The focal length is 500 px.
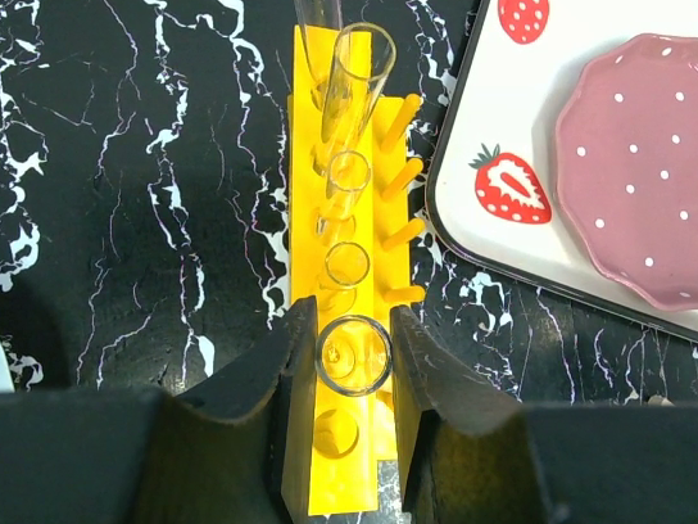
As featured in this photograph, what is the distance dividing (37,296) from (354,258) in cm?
20.4

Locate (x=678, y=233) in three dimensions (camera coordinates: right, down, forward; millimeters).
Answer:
(232, -20, 341)

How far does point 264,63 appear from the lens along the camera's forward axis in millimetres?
333

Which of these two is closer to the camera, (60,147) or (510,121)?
(60,147)

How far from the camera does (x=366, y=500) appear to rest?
220 mm

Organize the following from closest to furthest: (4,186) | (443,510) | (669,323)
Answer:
(443,510), (4,186), (669,323)

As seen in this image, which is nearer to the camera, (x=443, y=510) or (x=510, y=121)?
(x=443, y=510)

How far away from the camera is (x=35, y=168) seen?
309 millimetres

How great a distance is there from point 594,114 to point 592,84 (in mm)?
21

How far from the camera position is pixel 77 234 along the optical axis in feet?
1.011

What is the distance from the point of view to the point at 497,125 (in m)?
0.343

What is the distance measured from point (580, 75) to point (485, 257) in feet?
0.530

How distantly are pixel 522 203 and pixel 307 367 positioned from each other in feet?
0.888

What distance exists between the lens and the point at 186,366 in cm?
30.8

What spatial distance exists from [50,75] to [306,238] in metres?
0.214

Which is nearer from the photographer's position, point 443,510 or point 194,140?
point 443,510

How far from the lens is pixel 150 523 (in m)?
0.037

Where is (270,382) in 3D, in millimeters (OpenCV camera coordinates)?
(-14, 21, 87)

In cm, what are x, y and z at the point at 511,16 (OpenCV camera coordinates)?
(11.7, -17.8, 35.2)

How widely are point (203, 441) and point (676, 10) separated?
0.466m

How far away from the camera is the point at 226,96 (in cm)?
32.7

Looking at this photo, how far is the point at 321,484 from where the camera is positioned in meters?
0.219

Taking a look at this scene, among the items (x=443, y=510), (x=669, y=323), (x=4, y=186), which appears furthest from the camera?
(x=669, y=323)
